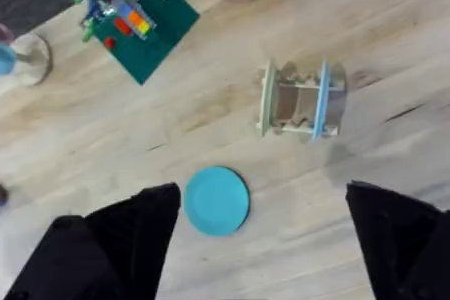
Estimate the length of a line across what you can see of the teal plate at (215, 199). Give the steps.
True span ≈ 11.2 cm
Opposite edges: (217, 167), (217, 235)
Span in pixels = 235 - 167 = 68 px
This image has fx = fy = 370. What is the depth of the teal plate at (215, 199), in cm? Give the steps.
Distance = focal length * true span / span in pixels = 370 * 11.2 / 68 = 60.9 cm
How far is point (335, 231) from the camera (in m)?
0.555
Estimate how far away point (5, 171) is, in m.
0.732
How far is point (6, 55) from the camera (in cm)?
62.0
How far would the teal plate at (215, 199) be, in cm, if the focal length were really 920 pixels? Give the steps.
Distance = focal length * true span / span in pixels = 920 * 11.2 / 68 = 151.5 cm
